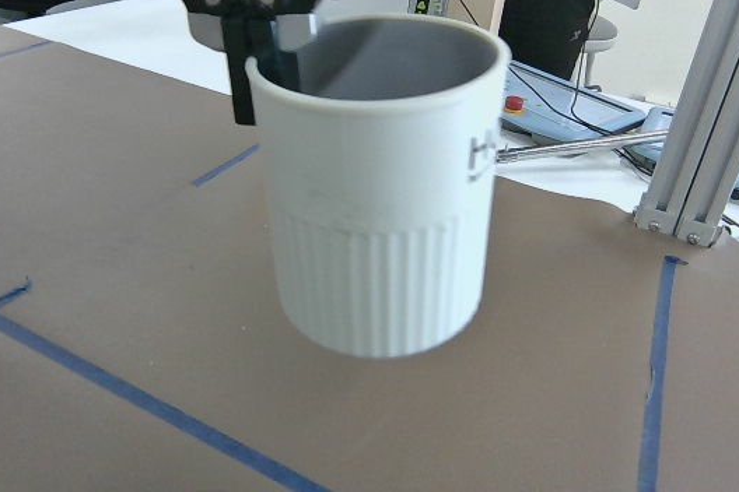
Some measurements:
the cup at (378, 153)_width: 6.9 cm
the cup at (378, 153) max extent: 11.2 cm
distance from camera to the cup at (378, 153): 16.9 cm
